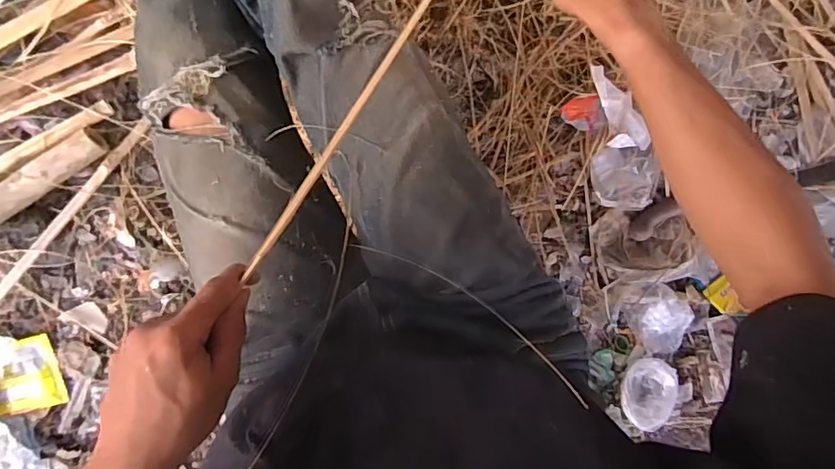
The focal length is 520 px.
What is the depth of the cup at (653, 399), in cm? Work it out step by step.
Endpoints: (649, 357), (650, 432)
True size ≈ 12.4 cm
Size in pixels = sqrt((650 - 649)^2 + (432 - 357)^2) = 75 px
Depth = focal length * true size / size in pixels = 520 * 12.4 / 75 = 86.0 cm
